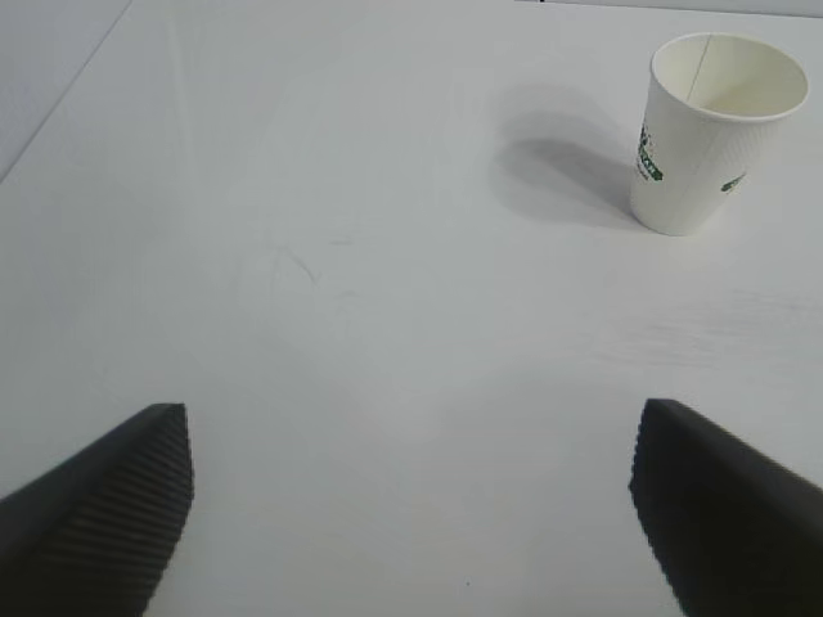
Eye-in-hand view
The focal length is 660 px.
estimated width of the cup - 77 mm
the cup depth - 395 mm
